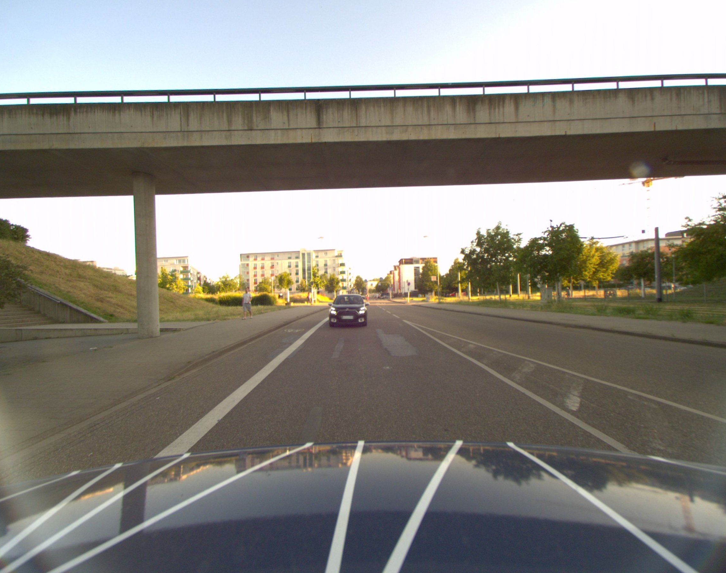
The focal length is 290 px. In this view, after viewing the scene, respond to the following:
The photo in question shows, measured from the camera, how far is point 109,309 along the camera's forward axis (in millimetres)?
16550

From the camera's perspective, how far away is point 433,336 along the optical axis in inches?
409

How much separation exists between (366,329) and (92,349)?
30.3 ft

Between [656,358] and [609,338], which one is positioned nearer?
[656,358]

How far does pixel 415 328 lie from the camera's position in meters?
12.6

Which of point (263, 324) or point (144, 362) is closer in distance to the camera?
point (144, 362)

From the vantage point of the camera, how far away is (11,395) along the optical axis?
474 centimetres

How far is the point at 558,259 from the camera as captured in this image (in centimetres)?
1885

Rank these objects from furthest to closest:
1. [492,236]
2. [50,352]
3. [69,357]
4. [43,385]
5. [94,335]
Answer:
1. [492,236]
2. [94,335]
3. [50,352]
4. [69,357]
5. [43,385]

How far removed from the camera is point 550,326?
13.1 m

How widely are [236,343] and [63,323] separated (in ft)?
39.8

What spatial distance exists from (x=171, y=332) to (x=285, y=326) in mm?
4512

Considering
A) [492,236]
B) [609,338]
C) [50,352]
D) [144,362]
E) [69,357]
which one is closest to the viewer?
[144,362]

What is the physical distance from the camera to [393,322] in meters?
15.5

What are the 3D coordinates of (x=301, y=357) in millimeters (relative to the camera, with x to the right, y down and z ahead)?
(-1586, 1844, 7445)

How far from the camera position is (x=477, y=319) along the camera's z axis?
16644 mm

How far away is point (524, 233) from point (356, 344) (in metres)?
24.7

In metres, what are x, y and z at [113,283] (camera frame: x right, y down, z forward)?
(-19.07, -0.25, 22.11)

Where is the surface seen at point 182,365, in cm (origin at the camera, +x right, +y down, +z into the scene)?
(-400, 176, 634)

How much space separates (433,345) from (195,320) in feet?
45.0

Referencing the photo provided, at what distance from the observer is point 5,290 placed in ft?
28.1

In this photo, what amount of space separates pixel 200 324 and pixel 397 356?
11.3 metres

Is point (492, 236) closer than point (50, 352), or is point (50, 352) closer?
point (50, 352)
